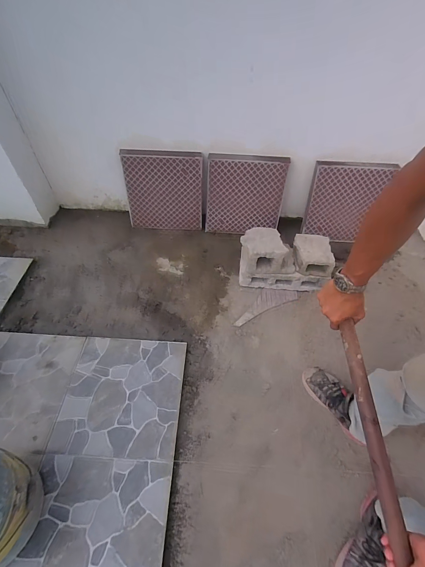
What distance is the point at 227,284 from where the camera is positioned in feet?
4.16

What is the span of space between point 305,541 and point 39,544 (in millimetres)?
706

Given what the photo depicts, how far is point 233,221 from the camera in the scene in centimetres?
140.5

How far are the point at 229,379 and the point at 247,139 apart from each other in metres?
0.96

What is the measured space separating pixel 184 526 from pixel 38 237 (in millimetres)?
1357

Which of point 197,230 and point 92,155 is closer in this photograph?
point 92,155

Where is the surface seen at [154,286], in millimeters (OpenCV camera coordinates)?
(-261, 14, 1223)

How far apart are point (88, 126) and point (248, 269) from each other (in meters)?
0.88

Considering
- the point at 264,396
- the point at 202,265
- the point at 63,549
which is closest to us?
the point at 63,549

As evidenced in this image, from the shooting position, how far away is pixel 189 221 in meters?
1.42

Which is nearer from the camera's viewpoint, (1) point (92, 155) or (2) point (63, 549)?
(2) point (63, 549)

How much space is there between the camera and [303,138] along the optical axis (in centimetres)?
112.5

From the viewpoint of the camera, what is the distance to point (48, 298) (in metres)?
1.18

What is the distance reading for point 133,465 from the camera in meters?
0.82

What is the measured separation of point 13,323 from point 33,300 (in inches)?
4.55

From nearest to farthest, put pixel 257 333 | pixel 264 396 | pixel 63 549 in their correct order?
1. pixel 63 549
2. pixel 264 396
3. pixel 257 333

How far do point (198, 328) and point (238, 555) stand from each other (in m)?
0.68

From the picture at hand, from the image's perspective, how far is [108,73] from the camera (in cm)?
88.6

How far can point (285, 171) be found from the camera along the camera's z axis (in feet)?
4.09

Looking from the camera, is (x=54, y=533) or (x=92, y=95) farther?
(x=92, y=95)

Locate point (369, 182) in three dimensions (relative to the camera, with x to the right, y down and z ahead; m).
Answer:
(0.720, -0.461, 1.249)

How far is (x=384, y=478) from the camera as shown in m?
0.49

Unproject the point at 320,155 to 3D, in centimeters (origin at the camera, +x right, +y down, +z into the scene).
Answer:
(48.0, -57.1, 121.3)
